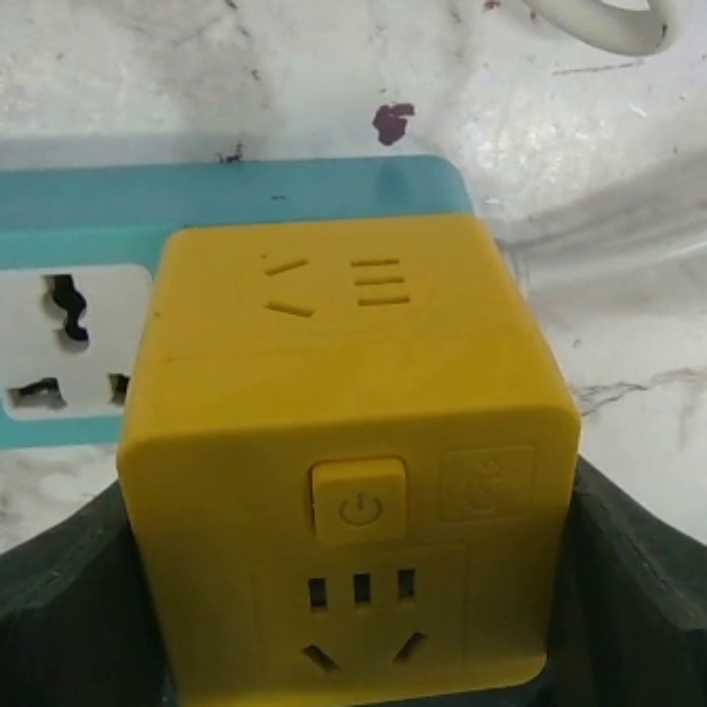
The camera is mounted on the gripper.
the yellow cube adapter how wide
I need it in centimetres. It measures about 5.8cm.
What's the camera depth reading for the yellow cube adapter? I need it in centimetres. Somewhere near 10.4cm.
